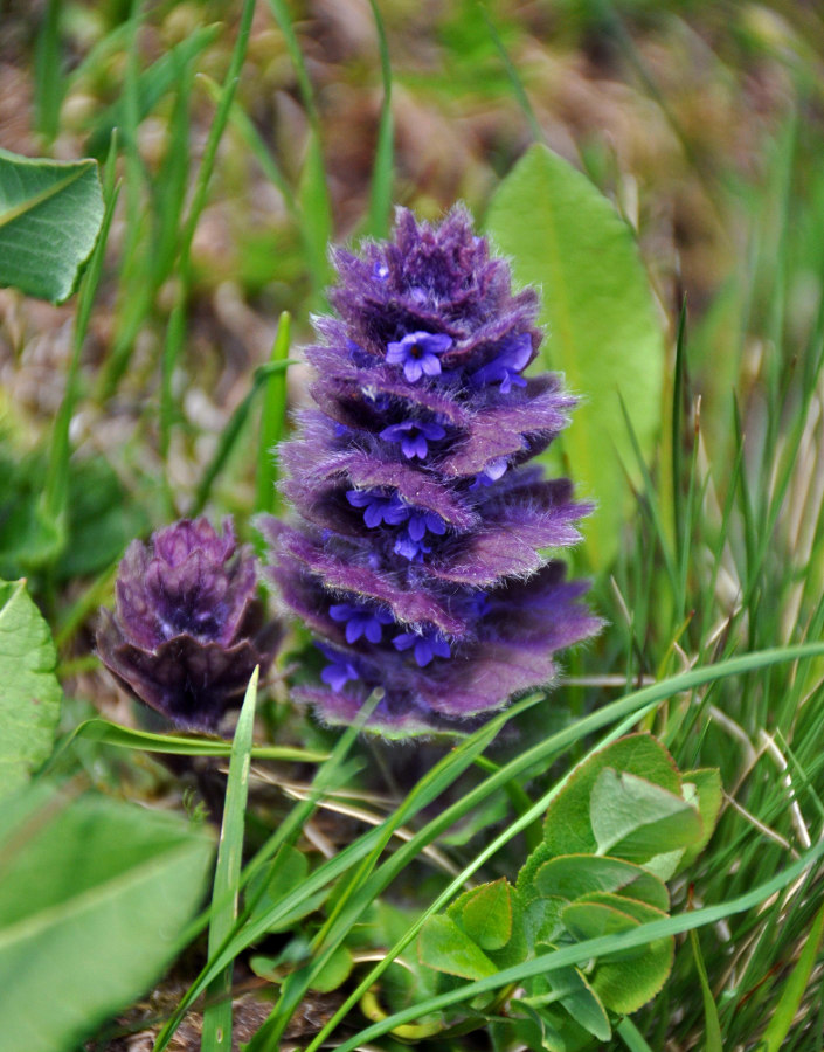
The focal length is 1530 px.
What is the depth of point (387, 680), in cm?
22.1
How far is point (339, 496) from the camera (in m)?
0.212
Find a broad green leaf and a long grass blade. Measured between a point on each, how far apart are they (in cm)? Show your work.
Broad green leaf: at (588, 327), depth ≈ 26.9 cm
Long grass blade: at (274, 421), depth ≈ 24.7 cm
Difference in the image plane ≈ 5.6 cm
Depth difference = 26.9 - 24.7 = 2.2 cm
Distance = √(difference in the image plane² + depth difference²) = √(5.6² + 2.2²) = 6.0 cm
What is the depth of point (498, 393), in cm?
21.1
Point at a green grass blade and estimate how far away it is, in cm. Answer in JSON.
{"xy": [80, 332], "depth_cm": 24.2}
